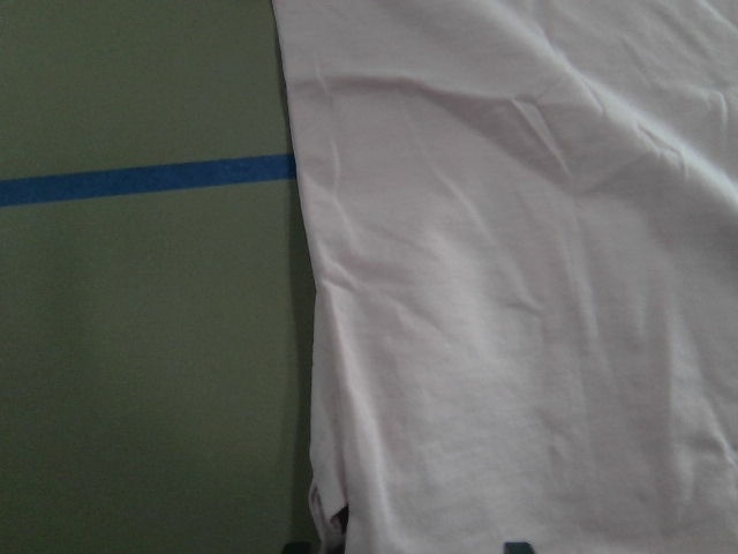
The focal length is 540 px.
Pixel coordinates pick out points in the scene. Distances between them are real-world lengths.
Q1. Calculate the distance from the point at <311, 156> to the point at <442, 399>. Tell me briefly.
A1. About 9.7 cm apart.

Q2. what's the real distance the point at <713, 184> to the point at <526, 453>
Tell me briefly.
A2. Around 12.7 cm.

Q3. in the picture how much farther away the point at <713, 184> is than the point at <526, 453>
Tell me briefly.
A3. 3.2 cm farther.

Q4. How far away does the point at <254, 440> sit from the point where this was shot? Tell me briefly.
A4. Estimated at 16.9 cm.

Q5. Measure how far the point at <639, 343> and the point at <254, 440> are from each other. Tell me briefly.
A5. Estimated: 13.4 cm.

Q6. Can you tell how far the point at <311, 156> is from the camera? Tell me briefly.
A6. The camera is 19.5 cm from the point at <311, 156>.

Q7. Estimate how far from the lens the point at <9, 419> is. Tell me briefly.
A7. Close to 16.5 cm.

